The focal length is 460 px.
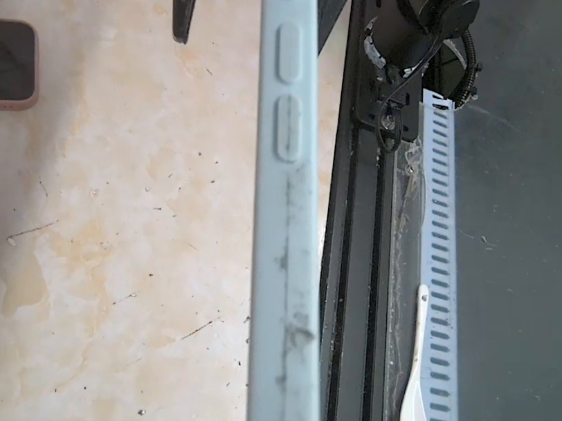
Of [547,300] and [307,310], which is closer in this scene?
[307,310]

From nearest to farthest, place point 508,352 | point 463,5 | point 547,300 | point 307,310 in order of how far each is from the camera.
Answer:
1. point 307,310
2. point 463,5
3. point 508,352
4. point 547,300

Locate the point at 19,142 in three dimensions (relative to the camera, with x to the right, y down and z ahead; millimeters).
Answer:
(-199, -49, 349)

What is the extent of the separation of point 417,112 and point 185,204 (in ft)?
0.84

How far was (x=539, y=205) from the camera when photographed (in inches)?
19.74

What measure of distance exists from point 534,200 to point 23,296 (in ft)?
1.60

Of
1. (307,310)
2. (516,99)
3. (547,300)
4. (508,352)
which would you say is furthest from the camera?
(516,99)

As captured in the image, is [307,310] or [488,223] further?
[488,223]

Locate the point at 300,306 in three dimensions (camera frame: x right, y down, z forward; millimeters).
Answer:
(3, 13, 69)

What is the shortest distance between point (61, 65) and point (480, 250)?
0.41 metres

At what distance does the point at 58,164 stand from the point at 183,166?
3.75 inches

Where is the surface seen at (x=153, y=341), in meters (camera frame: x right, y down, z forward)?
(-0.092, 0.088, 0.333)

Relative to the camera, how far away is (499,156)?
1.665ft

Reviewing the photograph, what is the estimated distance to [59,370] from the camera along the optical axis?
12.14 inches

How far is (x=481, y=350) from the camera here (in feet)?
1.37

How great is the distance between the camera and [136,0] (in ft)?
1.40

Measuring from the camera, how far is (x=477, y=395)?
400 millimetres

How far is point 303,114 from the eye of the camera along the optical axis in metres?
0.08

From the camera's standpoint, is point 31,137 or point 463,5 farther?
point 463,5

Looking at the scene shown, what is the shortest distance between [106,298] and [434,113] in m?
0.37

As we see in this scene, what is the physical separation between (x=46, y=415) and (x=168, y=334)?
0.293ft

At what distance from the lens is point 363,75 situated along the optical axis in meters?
0.47

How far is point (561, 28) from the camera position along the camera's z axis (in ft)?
2.06
